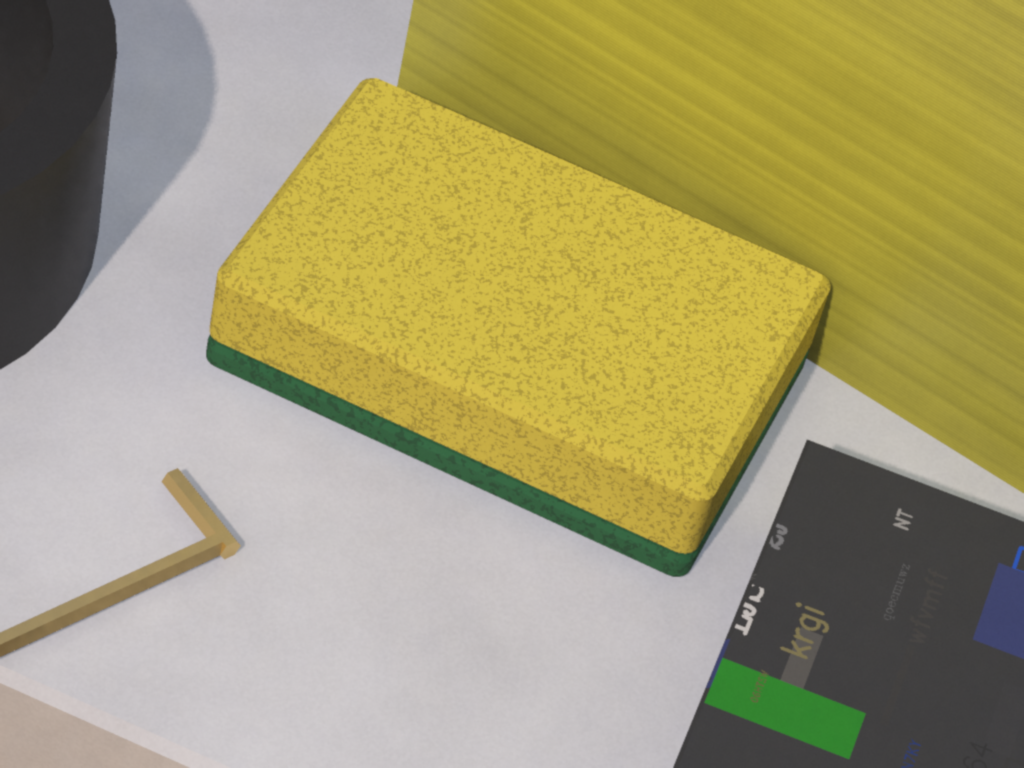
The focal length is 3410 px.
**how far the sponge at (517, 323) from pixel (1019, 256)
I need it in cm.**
about 9.1 cm

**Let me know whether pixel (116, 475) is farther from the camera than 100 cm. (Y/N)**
N

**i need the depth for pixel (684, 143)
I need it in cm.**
about 64.7 cm

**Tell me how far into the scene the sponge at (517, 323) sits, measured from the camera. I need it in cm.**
about 62.0 cm

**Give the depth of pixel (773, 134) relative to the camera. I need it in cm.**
about 63.2 cm

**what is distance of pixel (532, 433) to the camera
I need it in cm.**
about 60.8 cm

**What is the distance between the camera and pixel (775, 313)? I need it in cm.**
about 63.2 cm

